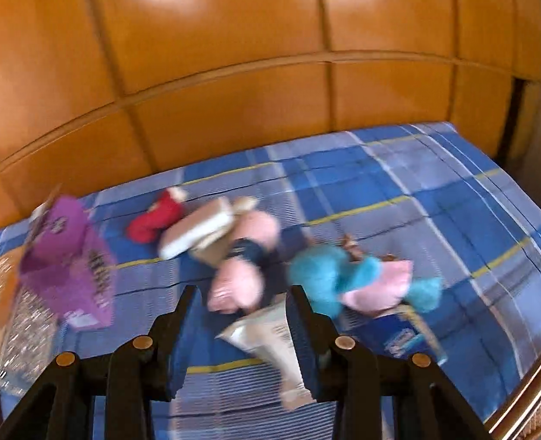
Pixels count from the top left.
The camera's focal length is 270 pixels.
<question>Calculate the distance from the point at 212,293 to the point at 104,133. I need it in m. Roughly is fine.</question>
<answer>roughly 0.39 m</answer>
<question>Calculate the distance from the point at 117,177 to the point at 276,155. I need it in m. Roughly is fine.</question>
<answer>roughly 0.33 m</answer>
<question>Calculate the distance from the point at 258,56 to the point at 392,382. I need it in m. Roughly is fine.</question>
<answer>roughly 0.48 m</answer>
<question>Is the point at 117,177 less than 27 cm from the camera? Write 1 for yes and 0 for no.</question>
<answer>0</answer>
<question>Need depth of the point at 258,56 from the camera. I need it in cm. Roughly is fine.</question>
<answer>roughly 40 cm</answer>
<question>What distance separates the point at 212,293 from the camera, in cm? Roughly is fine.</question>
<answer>roughly 25 cm</answer>
